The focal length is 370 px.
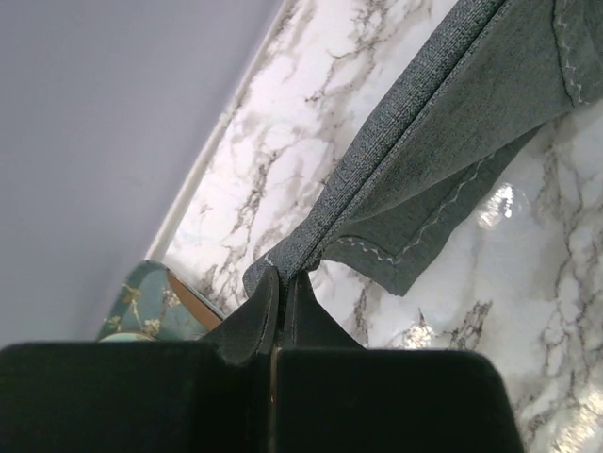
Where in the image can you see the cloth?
[443, 160]

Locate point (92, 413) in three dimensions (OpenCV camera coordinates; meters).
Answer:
(-0.017, 0.015, 0.029)

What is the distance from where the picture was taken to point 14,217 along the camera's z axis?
0.313m

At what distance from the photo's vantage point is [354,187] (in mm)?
123

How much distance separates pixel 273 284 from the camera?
121 mm

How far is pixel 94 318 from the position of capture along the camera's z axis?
0.453 metres

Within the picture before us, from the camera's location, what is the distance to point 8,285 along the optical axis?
340mm

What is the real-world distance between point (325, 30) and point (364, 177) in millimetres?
333

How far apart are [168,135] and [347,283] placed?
0.249m

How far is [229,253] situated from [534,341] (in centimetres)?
29.8

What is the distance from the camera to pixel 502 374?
295 mm

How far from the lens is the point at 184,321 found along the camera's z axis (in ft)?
1.366

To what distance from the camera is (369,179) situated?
0.124 metres

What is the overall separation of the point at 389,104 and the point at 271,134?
11.74 inches

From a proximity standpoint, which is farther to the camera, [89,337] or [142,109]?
[89,337]

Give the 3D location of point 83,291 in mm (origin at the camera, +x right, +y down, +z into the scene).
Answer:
(-252, 69, 418)

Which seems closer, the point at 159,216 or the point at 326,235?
the point at 326,235
